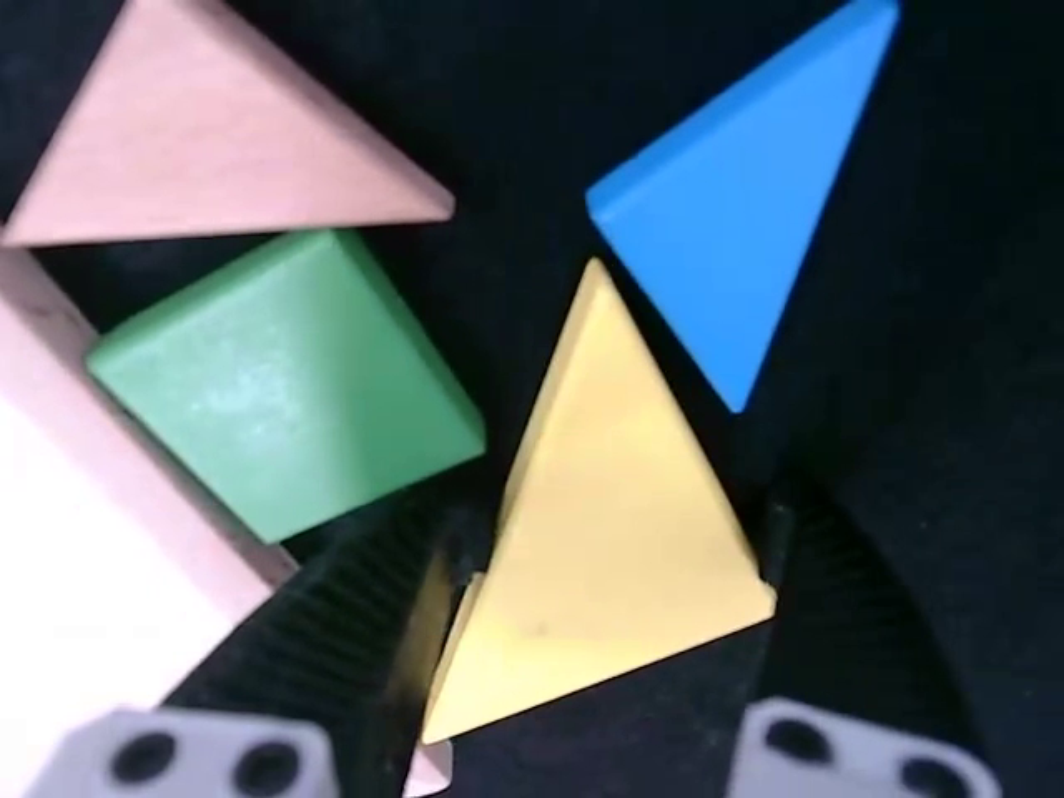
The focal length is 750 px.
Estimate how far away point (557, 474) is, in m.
0.102
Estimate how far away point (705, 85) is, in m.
0.077
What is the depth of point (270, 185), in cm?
7.4
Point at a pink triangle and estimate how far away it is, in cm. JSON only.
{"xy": [208, 158], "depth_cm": 7.3}
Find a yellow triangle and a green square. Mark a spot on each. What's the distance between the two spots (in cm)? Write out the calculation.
Yellow triangle: at (600, 499), depth ≈ 10.5 cm
Green square: at (281, 383), depth ≈ 8.8 cm
Difference across the image ≈ 4.2 cm
Depth difference = 10.5 − 8.8 = 1.7 cm
Total distance = √(difference across the image² + depth difference²) = √(4.2² + 1.7²) = 4.5 cm
